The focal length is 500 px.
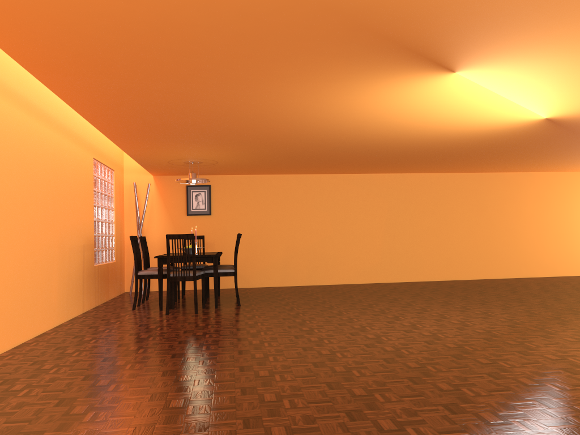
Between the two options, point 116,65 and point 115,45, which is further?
point 116,65

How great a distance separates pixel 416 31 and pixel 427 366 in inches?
69.7

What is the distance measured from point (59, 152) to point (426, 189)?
5.46m

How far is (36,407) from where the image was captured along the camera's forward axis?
7.37ft

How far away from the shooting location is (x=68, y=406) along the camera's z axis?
88.6 inches

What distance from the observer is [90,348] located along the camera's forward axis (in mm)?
3497

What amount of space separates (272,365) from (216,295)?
8.41ft

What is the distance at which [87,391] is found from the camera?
2.47 m

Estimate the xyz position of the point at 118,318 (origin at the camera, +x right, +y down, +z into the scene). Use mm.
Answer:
(-1664, 973, 4862)

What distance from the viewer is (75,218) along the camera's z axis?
199 inches

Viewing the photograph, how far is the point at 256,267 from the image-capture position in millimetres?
7618

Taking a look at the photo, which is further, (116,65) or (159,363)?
(159,363)

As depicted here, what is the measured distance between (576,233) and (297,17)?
770 cm

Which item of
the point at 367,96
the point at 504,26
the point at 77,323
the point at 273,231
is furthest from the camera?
the point at 273,231

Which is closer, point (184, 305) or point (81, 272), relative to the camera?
point (81, 272)

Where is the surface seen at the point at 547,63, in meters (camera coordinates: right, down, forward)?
(1.51, -0.90, 2.95)

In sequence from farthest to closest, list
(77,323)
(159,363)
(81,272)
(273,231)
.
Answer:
1. (273,231)
2. (81,272)
3. (77,323)
4. (159,363)

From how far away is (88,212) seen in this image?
5548 mm

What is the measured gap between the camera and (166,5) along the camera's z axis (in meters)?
2.10

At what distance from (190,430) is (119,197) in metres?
5.67

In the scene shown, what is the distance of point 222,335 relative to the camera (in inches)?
151

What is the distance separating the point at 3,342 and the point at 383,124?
341 centimetres

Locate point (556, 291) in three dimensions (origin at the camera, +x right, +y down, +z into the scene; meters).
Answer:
(3.26, 0.90, 6.15)
